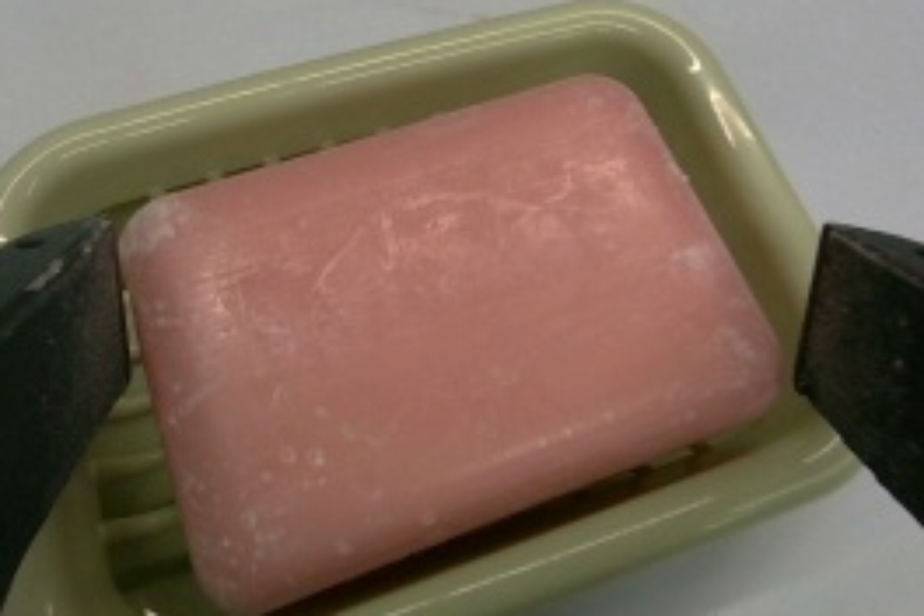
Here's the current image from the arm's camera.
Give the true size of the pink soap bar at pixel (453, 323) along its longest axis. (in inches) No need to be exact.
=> 3
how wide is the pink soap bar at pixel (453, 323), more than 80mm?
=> Nope.
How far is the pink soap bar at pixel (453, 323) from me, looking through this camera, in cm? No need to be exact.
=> 9
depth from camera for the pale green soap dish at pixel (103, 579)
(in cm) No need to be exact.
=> 10
